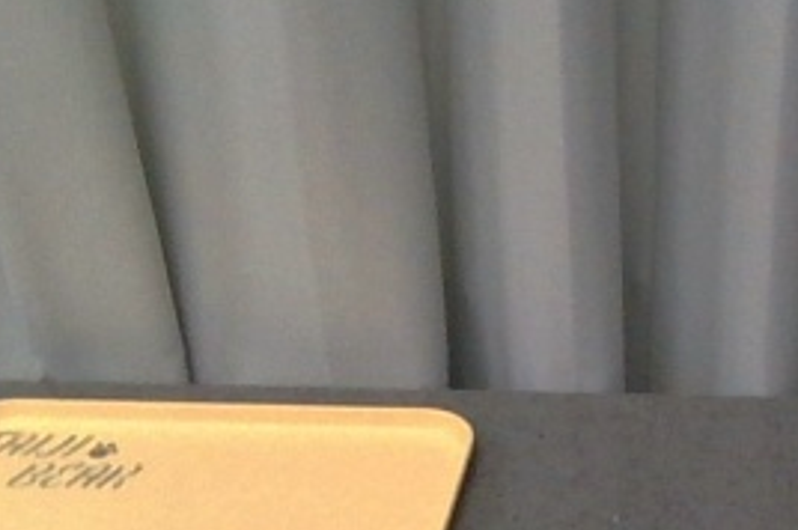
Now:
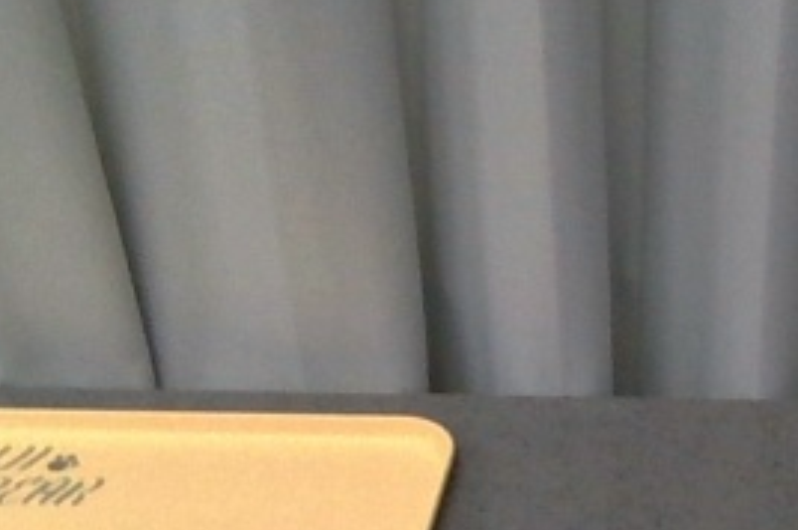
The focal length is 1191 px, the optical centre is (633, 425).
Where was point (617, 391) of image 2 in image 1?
[628, 387]
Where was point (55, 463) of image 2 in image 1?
[95, 450]
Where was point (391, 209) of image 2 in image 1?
[415, 212]
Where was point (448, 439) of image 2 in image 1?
[467, 430]
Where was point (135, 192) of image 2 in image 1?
[174, 194]
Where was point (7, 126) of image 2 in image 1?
[56, 131]
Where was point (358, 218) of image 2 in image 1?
[384, 221]
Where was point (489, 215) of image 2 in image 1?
[508, 219]
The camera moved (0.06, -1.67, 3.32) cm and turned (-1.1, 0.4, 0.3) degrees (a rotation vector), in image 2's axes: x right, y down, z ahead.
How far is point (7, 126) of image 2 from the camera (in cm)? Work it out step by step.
In image 1: (56, 131)
Lens distortion: small
Corrected for the turn = (56, 131) rotated by (1.1, -0.4, -0.3) degrees = (41, 109)
Parallax in x = 41 − 7 = 34 px
Pixels from centre = 41 − 633 = -592 px
Depth = (focal length × move right − pixels from centre × move ahead) ÷ parallax = (1191 × 0.06 − (-592) × 3.32) ÷ 34 = (71.46 − (-1965.44)) ÷ 34 = 2036.9 ÷ 34 = 59.9 cm
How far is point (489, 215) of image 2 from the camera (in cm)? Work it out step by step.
In image 1: (508, 219)
Lens distortion: small
Corrected for the turn = (508, 219) rotated by (1.1, -0.4, -0.3) degrees = (498, 196)
Parallax in y = 196 − 215 = -19 px
Pixels from centre = 196 − 425 = -229 px
Depth = (focal length × move down − pixels from centre × move ahead) ÷ parallax = (1191 × (-1.67) − (-229) × 3.32) ÷ (-19) = (-1988.97 − (-760.28)) ÷ (-19) = -1228.69 ÷ (-19) = 64.7 cm
